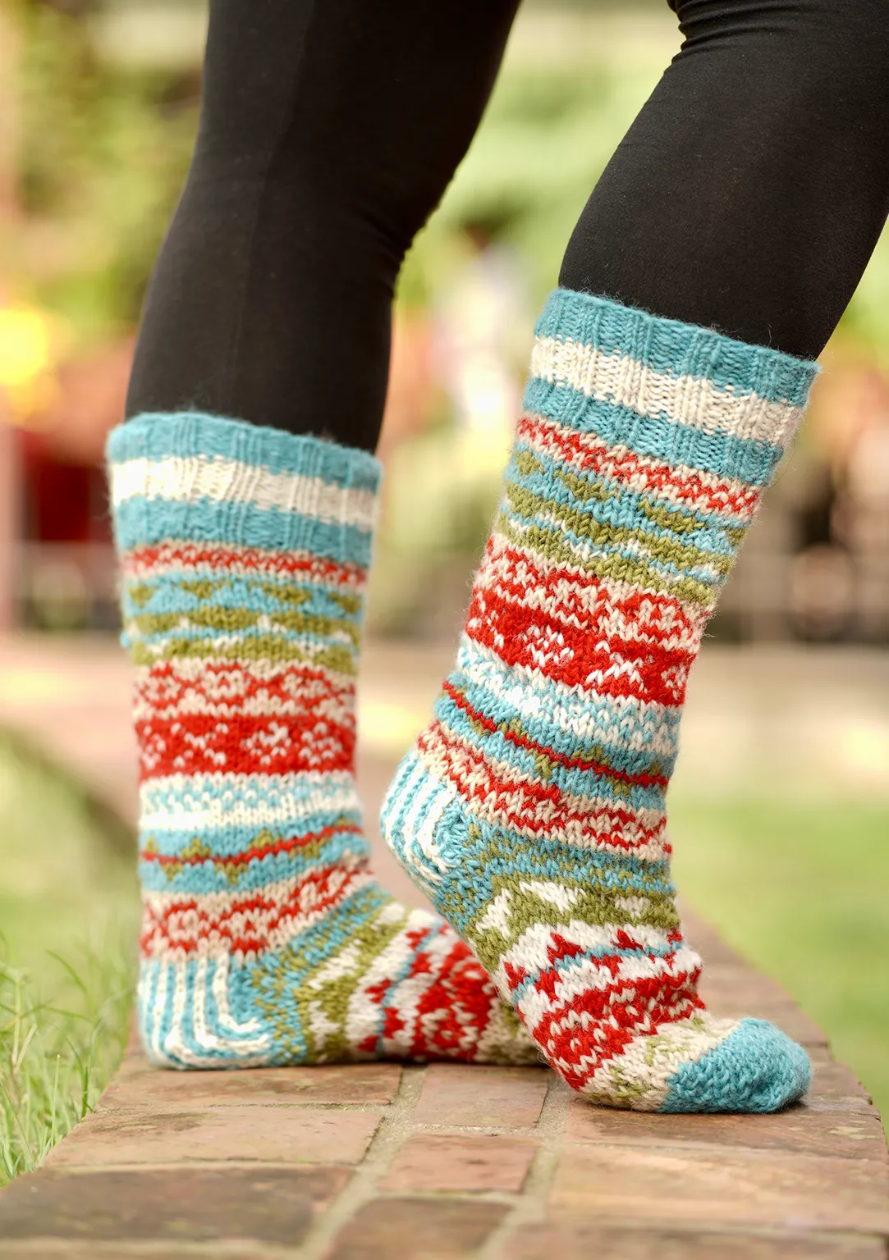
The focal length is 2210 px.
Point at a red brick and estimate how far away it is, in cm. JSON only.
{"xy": [218, 1137], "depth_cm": 93.9}
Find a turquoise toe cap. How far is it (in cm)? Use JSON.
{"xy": [743, 1074], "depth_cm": 97.1}
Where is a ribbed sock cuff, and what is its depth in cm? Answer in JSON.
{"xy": [666, 387], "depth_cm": 95.5}
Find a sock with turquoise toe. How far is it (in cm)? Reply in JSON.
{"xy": [603, 705], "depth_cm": 96.7}
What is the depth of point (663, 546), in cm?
95.6
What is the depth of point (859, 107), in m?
0.92
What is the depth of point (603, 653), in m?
0.96
